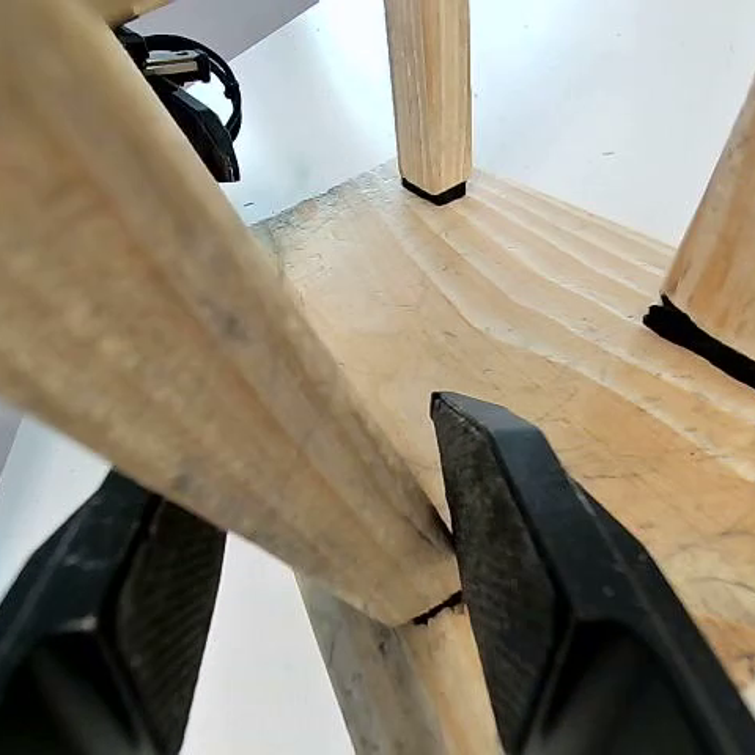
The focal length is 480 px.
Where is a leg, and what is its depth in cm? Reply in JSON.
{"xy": [430, 30], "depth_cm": 19.0}
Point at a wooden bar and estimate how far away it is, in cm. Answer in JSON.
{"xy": [21, 213], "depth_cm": 4.7}
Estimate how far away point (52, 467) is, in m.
0.274
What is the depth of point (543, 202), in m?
0.206
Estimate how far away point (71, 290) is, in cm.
5.0
